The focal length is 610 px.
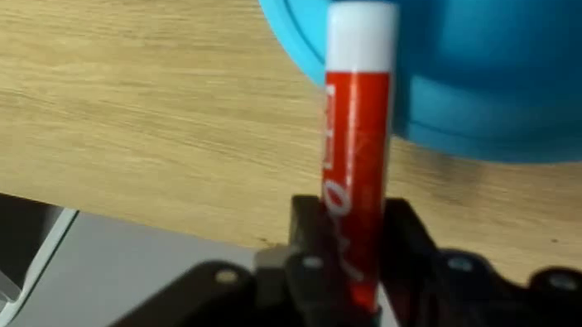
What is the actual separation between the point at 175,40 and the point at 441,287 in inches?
8.47

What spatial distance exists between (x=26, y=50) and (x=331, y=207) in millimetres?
260

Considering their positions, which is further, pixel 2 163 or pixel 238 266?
pixel 2 163

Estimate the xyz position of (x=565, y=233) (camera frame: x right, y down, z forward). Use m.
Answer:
(0.137, 0.035, 0.322)

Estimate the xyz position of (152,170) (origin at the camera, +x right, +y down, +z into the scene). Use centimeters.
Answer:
(-9.5, 0.5, 41.1)

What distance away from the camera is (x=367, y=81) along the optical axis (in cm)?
15.0

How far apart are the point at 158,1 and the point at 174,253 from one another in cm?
65.6

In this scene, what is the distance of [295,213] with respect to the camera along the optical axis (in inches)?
6.26

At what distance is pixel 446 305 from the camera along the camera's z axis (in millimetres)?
119

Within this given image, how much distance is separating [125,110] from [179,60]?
0.069 meters

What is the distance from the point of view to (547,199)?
1.007ft

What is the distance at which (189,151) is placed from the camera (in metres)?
0.377

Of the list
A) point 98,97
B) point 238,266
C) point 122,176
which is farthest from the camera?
point 122,176

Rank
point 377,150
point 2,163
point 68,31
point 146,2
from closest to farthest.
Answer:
point 377,150 < point 146,2 < point 68,31 < point 2,163

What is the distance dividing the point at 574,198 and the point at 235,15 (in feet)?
0.591

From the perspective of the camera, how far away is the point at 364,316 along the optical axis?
0.102 metres

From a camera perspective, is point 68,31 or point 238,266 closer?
point 238,266

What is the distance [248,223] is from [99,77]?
0.149 meters

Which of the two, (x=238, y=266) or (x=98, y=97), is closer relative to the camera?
(x=238, y=266)

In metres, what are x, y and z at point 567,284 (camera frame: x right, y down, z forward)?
(0.053, 0.024, 0.123)

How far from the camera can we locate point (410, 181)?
1.080 ft

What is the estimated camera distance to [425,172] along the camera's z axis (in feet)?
1.049

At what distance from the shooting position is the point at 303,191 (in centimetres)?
37.3
